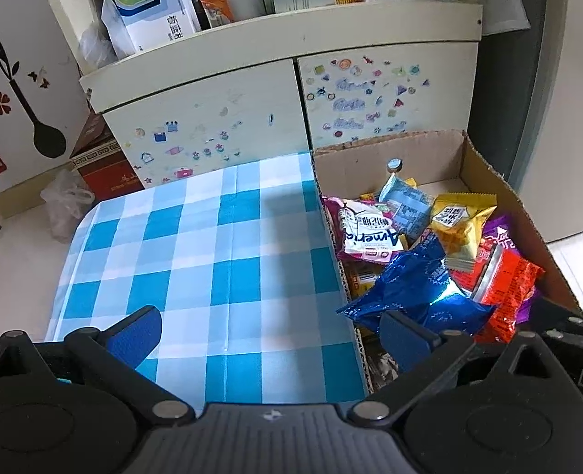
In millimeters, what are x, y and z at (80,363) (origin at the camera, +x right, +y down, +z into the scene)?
(-58, 36, 77)

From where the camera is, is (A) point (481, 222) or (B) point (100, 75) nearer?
(A) point (481, 222)

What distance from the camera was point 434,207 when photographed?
31.2cm

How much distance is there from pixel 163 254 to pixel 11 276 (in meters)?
0.88

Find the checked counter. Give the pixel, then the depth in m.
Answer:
(209, 266), 0.382 m

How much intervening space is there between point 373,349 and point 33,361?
0.26 m

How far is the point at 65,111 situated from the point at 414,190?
1.00 m

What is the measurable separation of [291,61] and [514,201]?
0.30 m

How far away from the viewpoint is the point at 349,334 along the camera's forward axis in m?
0.31

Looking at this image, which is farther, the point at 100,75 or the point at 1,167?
the point at 1,167

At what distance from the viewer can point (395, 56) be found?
383mm

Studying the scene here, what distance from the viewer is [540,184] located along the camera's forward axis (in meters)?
0.46

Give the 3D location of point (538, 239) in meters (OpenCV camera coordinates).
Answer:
(0.233, 0.003, 0.258)

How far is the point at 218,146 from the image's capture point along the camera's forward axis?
1.518 feet

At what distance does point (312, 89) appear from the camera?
0.41m

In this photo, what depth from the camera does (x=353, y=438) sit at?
54 mm

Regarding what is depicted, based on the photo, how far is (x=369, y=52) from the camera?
378 mm

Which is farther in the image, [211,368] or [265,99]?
[265,99]
